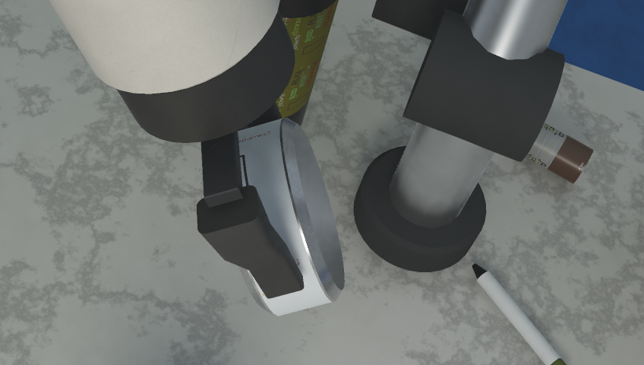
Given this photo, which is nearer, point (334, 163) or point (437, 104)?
point (437, 104)

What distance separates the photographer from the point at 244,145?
1.392 feet

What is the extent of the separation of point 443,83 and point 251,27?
30.1 cm

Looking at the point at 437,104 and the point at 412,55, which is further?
the point at 412,55

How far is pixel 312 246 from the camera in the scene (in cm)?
40.9

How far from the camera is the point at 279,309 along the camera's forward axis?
0.43 m

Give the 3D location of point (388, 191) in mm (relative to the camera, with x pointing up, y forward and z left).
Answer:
(-7, 755, -50)

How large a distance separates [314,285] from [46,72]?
1.497ft

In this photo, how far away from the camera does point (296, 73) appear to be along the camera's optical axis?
0.72 metres

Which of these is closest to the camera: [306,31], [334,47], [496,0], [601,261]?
[496,0]

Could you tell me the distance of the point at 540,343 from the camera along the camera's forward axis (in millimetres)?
735

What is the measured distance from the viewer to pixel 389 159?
0.77 m

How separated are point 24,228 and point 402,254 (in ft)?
0.91

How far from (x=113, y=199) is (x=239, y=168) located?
1.351ft

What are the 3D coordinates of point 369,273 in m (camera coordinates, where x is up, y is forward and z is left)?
(-0.069, 0.753, -0.036)

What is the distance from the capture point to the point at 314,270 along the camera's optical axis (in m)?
0.41

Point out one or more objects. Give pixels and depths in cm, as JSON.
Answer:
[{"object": "can", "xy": [293, 212], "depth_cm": 40.5}]

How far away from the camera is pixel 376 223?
2.428ft
